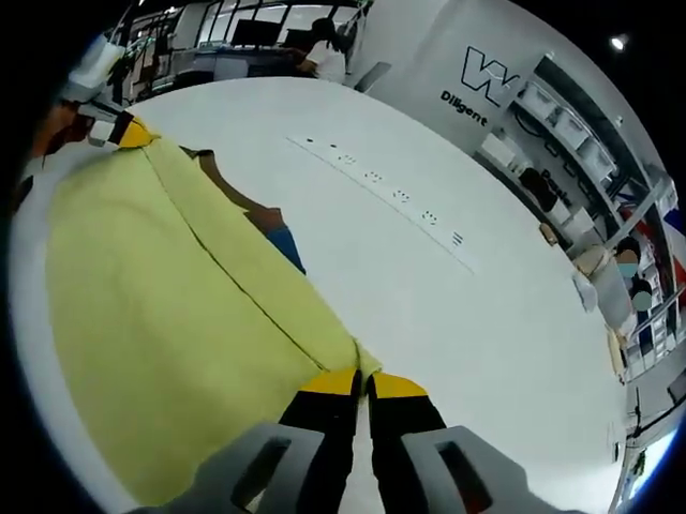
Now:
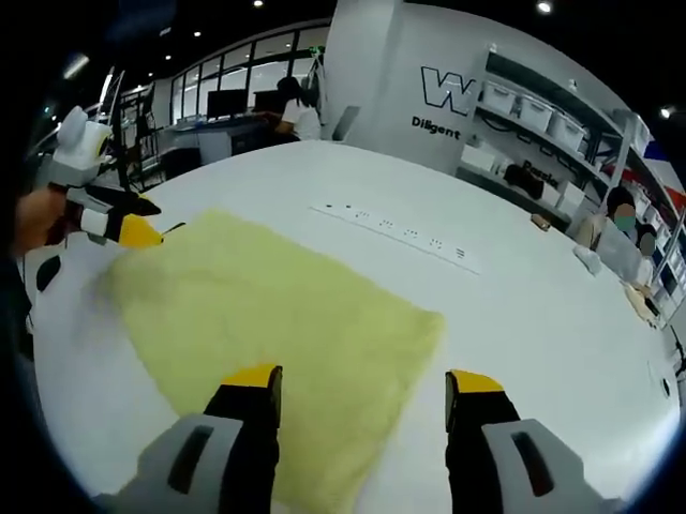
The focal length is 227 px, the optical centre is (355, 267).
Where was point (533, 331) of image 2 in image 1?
[515, 363]
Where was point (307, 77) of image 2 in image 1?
[345, 24]
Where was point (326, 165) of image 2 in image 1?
[331, 104]
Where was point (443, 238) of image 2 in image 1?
[440, 214]
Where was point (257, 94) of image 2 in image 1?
[290, 31]
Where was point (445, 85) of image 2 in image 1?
[487, 71]
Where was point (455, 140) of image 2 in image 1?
[480, 126]
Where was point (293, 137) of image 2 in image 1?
[311, 76]
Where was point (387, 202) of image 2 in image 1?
[385, 156]
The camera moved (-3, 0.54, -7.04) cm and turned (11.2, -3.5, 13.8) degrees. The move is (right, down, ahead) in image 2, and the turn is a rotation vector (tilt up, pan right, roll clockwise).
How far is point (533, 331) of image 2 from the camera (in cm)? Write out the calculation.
Same point in image 1: (515, 363)
Lens distortion: too large to triangulate
Estimated depth ≈ 21.8 cm
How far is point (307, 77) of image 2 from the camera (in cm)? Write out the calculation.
Same point in image 1: (345, 24)
Lens distortion: too large to triangulate
Estimated depth ≈ 176.0 cm
